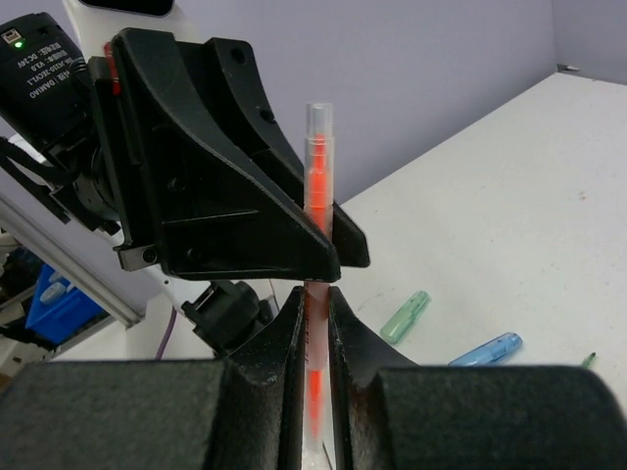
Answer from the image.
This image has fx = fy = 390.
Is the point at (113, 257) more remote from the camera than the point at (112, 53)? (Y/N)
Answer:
Y.
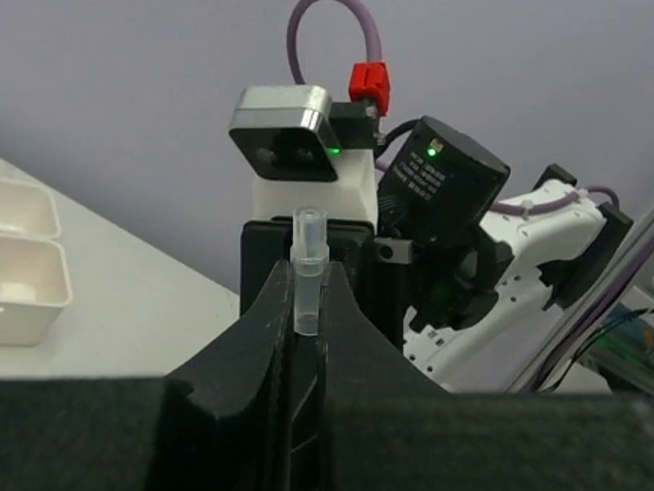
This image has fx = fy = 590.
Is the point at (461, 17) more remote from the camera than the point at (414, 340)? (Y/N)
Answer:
Y.
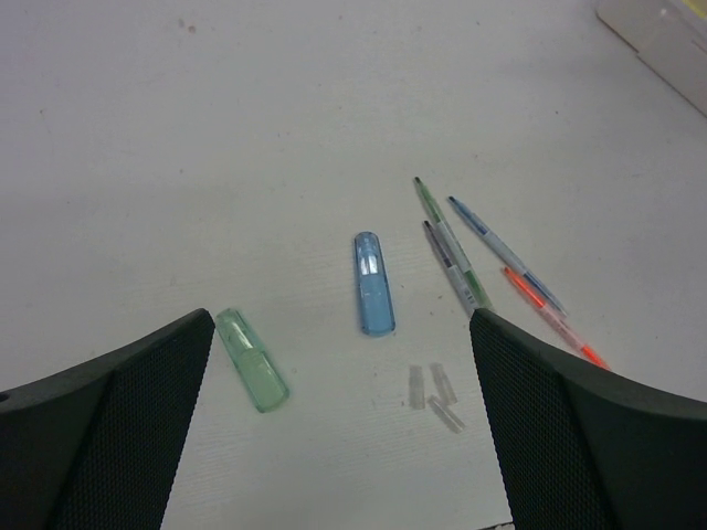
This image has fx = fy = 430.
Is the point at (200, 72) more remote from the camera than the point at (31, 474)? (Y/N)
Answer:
Y.
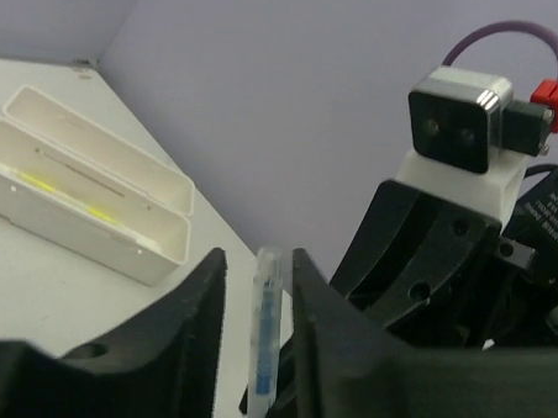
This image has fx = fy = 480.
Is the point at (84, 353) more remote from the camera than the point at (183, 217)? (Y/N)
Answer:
N.
